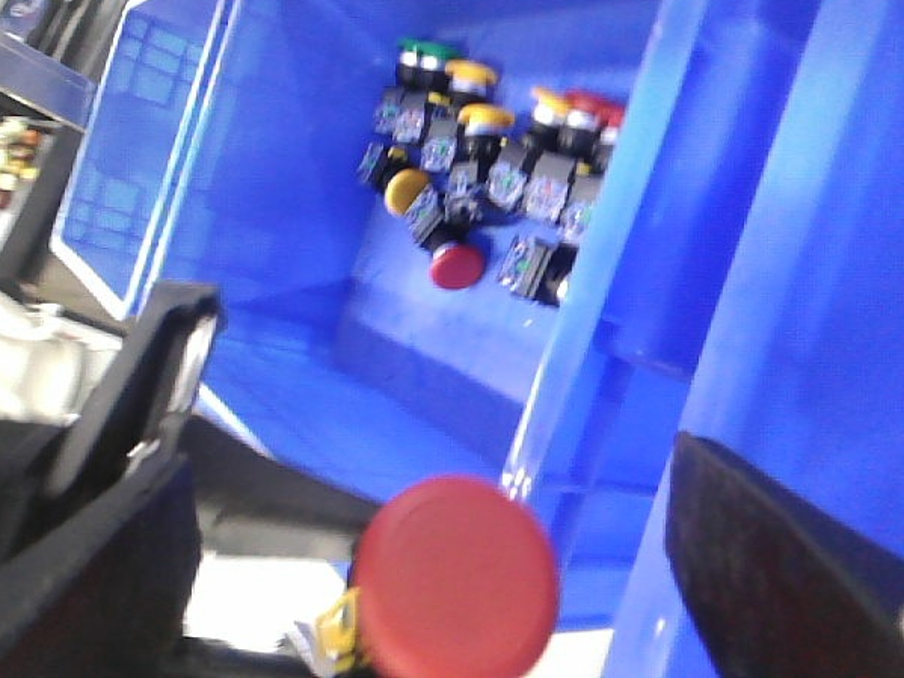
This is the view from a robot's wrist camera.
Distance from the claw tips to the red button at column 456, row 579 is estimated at 2.2 centimeters.
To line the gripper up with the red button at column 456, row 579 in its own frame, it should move 0.5 centimeters right and 2.0 centimeters down.
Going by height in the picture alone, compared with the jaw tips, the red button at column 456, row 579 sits lower.
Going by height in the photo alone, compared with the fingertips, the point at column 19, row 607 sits lower.
